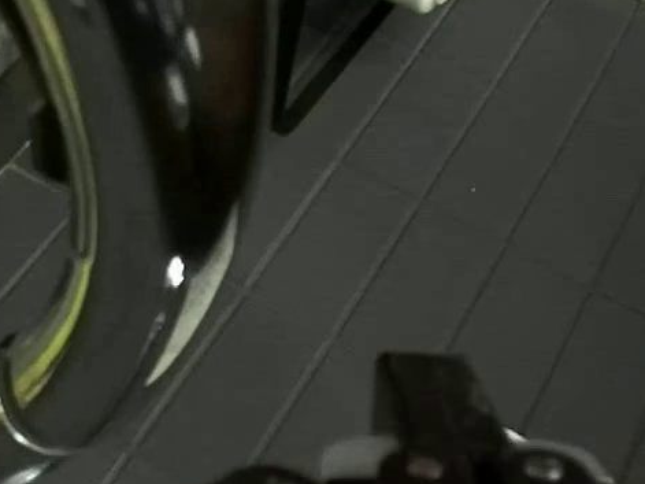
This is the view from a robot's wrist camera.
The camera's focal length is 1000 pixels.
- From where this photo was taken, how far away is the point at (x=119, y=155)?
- 0.147 m
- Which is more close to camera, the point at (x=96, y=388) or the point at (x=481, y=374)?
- The point at (x=96, y=388)
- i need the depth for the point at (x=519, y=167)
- 0.549 m
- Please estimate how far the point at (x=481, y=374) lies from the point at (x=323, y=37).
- 0.215 m
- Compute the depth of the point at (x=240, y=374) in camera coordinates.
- 0.461 m
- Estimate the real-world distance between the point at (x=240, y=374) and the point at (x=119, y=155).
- 0.323 m
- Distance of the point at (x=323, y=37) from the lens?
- 0.574 m
